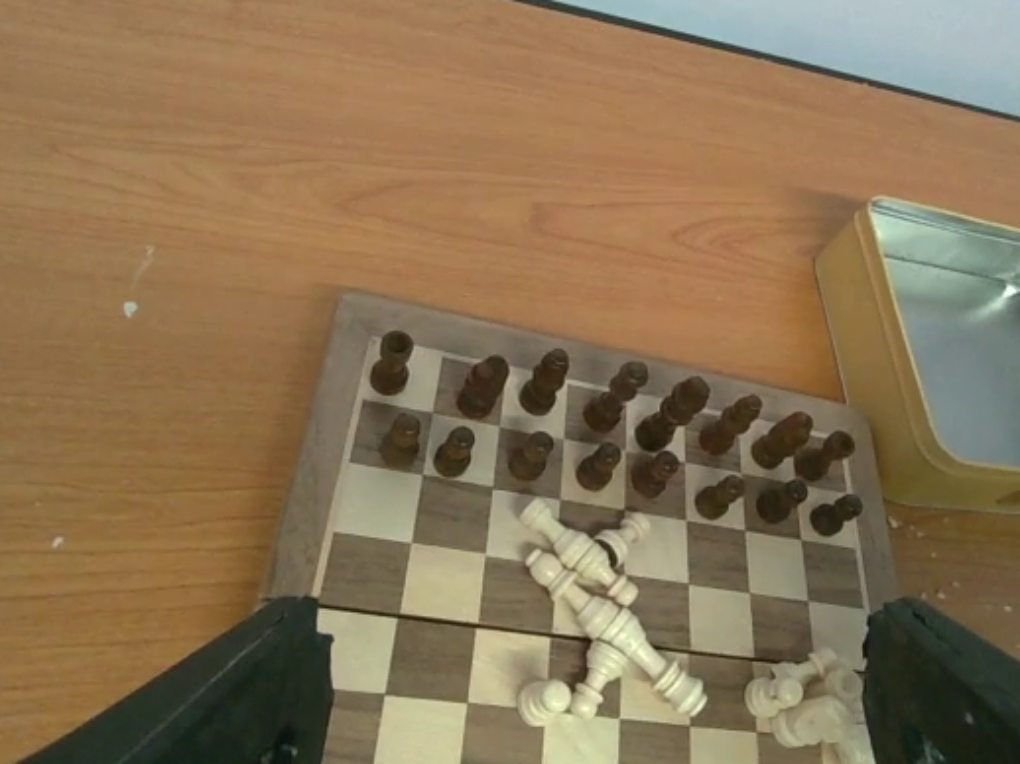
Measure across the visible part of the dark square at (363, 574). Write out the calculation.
True size ≈ 2.9 cm
Edges: (328, 568), (403, 581)
Size in pixels = √((403 − 328)² + (581 − 568)²) = 76 px
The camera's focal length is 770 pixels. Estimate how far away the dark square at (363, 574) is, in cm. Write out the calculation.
Distance from the camera = focal length × true size ÷ size in pixels = 770 × 2.9 ÷ 76 = 29.4 cm
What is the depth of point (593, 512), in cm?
34.4
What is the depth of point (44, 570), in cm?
28.5
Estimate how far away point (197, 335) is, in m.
0.35
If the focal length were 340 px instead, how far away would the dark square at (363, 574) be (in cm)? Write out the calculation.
Distance from the camera = focal length × true size ÷ size in pixels = 340 × 2.9 ÷ 76 = 13.0 cm
